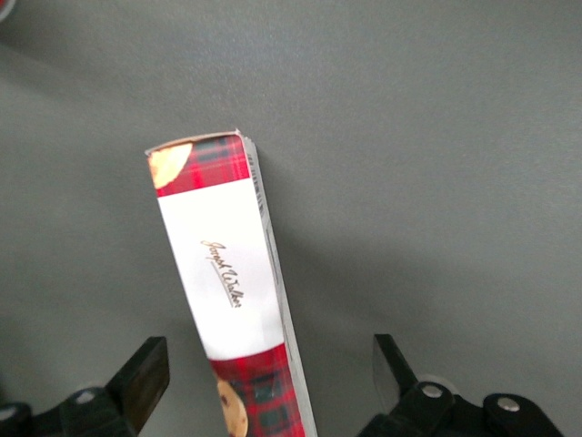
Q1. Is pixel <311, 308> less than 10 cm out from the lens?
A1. no

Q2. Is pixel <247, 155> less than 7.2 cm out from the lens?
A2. no

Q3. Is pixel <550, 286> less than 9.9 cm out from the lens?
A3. no

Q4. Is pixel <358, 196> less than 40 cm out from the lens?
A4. yes

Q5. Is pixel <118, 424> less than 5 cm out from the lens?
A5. no

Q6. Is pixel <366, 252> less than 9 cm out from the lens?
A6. no

